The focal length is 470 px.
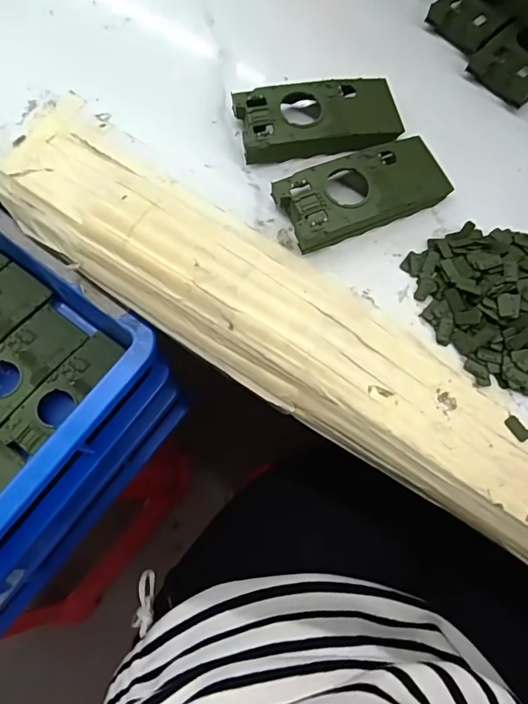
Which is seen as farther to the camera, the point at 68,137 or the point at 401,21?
the point at 401,21

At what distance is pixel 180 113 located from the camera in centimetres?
32.1

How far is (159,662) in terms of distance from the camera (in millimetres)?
340

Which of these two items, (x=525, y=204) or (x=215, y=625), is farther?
(x=215, y=625)

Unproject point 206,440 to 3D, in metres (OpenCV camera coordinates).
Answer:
(-0.121, 0.187, 0.993)

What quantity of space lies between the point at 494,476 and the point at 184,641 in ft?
0.822

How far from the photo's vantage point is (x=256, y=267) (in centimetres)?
27.7

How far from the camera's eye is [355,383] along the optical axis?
0.261 m

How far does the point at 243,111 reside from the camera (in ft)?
0.977

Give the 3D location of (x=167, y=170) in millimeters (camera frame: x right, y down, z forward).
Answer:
(-63, -118, 305)

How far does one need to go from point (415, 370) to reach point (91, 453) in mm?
236

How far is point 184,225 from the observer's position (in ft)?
0.933

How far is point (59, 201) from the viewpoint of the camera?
0.294m

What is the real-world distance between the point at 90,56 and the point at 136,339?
0.207m

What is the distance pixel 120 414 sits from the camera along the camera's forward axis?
36.0 cm

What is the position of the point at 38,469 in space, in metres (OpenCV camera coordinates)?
(-0.137, 0.071, 0.285)

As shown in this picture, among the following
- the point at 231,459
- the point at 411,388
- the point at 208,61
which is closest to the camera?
the point at 411,388

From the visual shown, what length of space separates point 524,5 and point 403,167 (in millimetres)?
151

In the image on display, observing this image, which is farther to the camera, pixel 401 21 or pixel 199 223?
pixel 401 21

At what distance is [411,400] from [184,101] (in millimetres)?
249

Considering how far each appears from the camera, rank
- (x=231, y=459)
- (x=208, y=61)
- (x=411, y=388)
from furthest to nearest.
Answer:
(x=231, y=459) > (x=208, y=61) > (x=411, y=388)

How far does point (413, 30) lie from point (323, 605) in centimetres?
42.7

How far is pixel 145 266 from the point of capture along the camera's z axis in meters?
0.282
